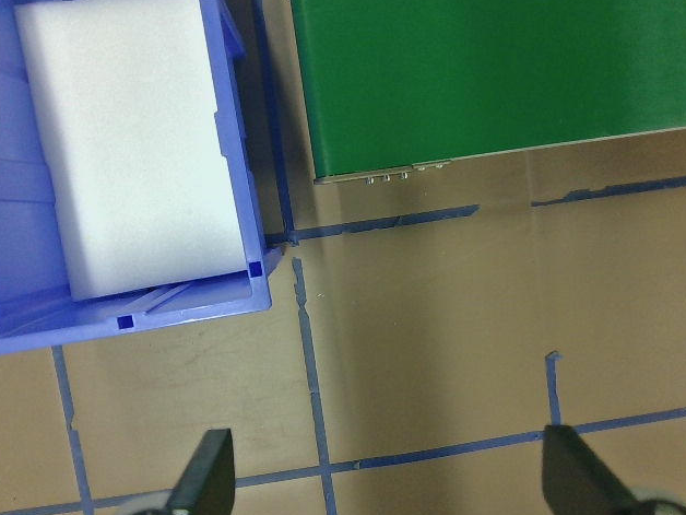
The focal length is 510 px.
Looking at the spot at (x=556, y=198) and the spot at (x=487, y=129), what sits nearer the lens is the spot at (x=487, y=129).
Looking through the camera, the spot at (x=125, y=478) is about 0.510 meters away.
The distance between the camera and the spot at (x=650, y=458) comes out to 0.519 meters.
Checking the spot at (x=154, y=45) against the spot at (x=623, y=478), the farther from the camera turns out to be the spot at (x=623, y=478).
